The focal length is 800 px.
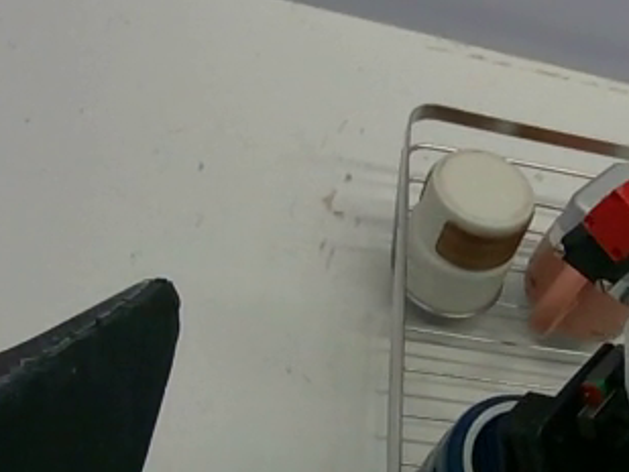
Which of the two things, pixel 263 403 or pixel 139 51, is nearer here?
pixel 263 403

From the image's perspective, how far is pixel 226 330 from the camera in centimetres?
50.3

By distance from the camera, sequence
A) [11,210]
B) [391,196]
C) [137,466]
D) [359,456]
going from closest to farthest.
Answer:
[137,466], [359,456], [11,210], [391,196]

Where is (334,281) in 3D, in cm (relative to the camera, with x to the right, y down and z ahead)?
(1.5, 3.0, 54.0)

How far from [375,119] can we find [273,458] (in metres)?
0.30

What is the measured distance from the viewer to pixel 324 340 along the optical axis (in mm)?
510

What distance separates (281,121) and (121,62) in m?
0.13

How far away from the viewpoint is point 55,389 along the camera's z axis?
114 mm

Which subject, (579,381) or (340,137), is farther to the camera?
(340,137)

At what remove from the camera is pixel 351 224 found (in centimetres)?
57.3

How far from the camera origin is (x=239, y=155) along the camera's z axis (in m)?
0.60

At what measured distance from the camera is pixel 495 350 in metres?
0.52

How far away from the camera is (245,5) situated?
2.330 ft

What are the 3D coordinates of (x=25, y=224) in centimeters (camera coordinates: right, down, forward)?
(-17.7, -0.8, 52.7)

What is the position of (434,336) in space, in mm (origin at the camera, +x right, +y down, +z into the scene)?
(80, 67, 524)

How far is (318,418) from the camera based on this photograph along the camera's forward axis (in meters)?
0.48

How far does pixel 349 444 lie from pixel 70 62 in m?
0.36

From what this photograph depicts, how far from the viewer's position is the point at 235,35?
68.1cm

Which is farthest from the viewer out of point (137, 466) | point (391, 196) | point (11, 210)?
point (391, 196)

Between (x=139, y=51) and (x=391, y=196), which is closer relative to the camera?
(x=391, y=196)

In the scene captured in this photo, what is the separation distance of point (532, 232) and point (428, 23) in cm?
27.2

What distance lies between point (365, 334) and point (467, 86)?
0.941 feet

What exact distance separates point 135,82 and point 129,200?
0.387 feet
